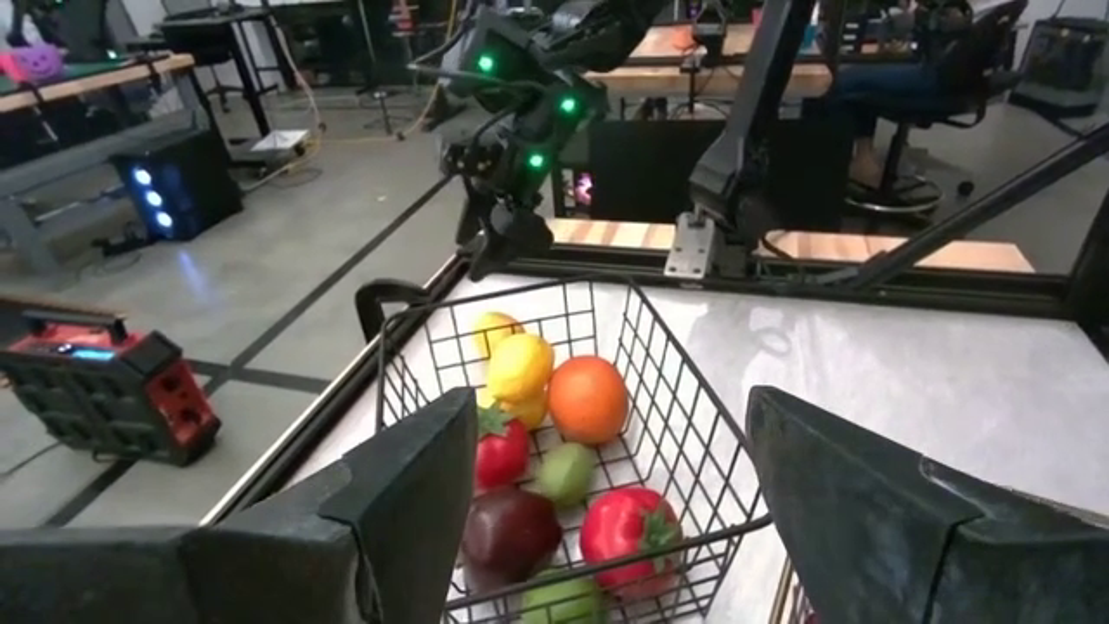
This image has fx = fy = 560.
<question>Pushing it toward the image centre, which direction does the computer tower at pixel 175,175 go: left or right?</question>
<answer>right</answer>
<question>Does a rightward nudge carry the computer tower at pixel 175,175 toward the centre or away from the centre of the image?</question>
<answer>toward the centre</answer>
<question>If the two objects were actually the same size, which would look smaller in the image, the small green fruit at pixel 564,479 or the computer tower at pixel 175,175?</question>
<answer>the computer tower</answer>
